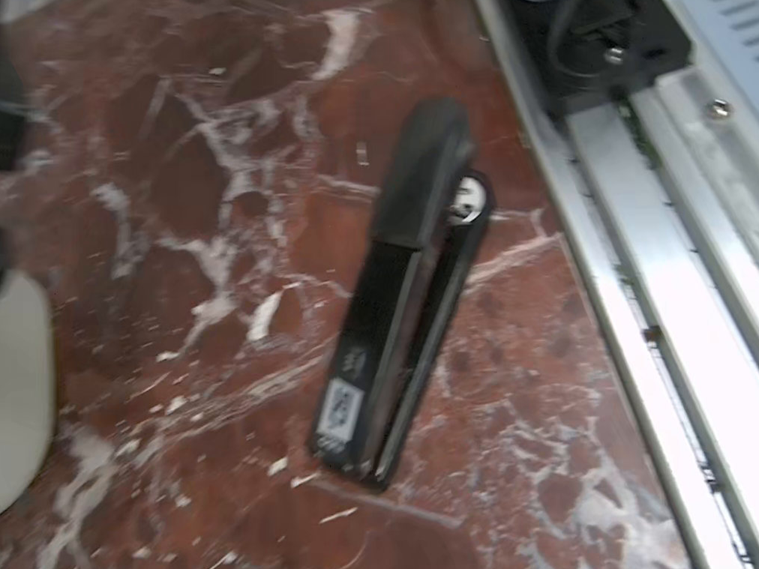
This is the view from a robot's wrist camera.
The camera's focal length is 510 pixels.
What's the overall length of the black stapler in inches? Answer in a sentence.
Judging from the image, the black stapler is about 5.5 inches long.
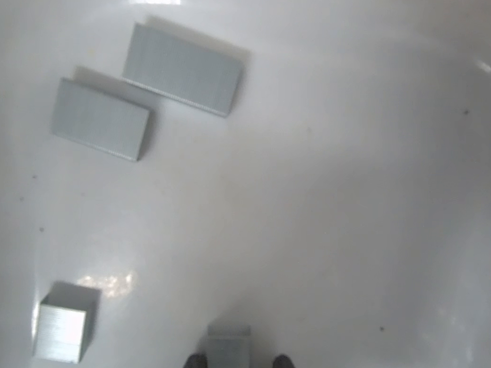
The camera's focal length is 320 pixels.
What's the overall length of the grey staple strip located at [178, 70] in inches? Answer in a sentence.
Judging from the image, the grey staple strip located at [178, 70] is about 1.1 inches long.
